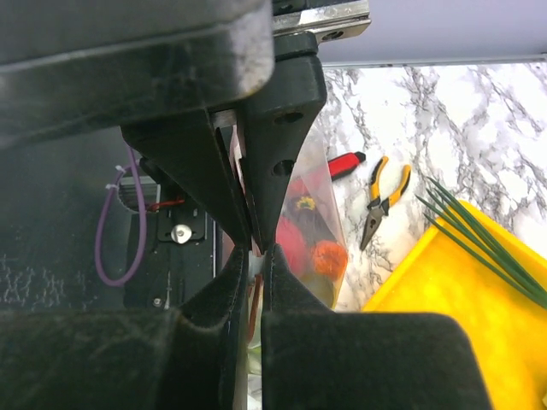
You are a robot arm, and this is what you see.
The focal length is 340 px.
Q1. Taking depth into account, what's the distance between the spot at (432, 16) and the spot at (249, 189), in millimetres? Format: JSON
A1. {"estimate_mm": 668}

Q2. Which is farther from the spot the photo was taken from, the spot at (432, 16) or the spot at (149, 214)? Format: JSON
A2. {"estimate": "spot at (432, 16)"}

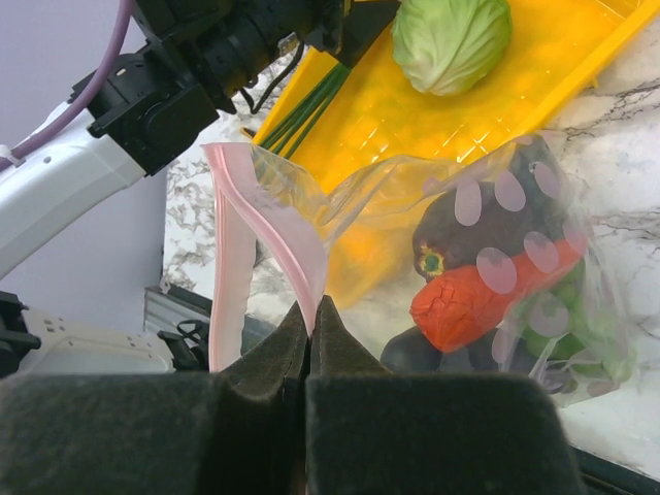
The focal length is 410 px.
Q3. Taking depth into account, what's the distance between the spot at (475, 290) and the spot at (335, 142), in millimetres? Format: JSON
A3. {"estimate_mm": 334}

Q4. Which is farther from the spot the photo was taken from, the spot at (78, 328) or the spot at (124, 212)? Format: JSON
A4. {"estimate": "spot at (124, 212)"}

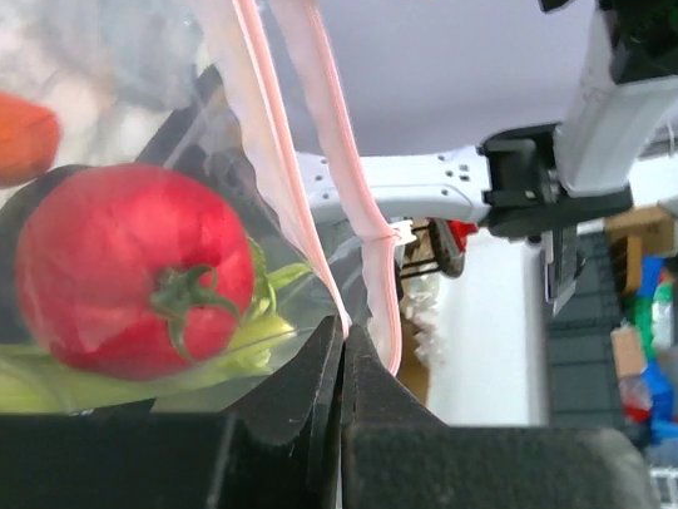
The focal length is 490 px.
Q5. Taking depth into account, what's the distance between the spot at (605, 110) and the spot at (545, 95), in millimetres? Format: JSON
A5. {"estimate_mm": 383}

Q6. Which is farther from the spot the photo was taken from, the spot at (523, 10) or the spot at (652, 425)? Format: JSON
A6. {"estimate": "spot at (652, 425)"}

